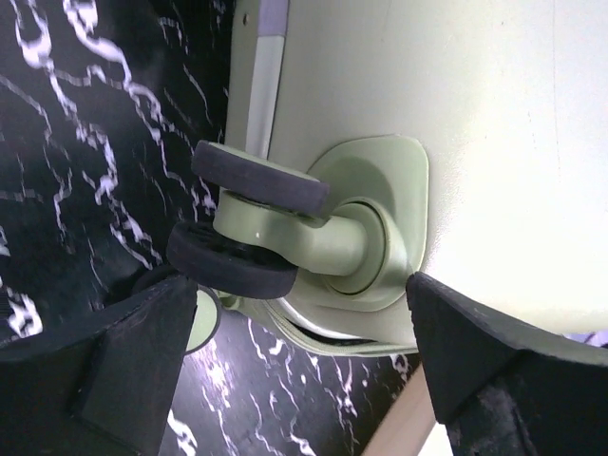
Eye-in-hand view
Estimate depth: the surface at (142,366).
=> approx. 3.9 in
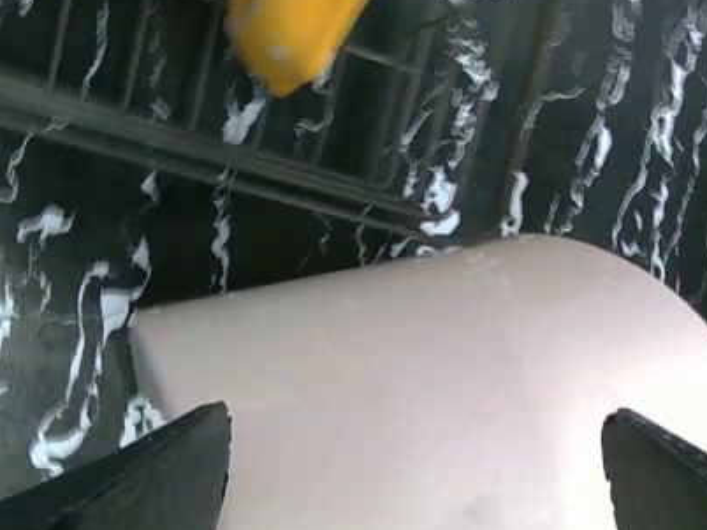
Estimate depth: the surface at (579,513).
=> approx. 6.7 in
